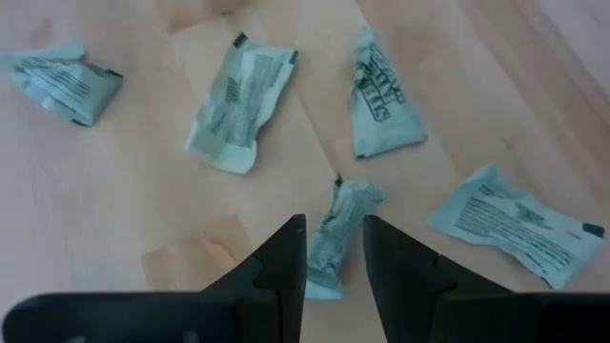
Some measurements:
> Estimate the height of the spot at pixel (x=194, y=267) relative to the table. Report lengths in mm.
0
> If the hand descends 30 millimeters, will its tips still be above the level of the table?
No.
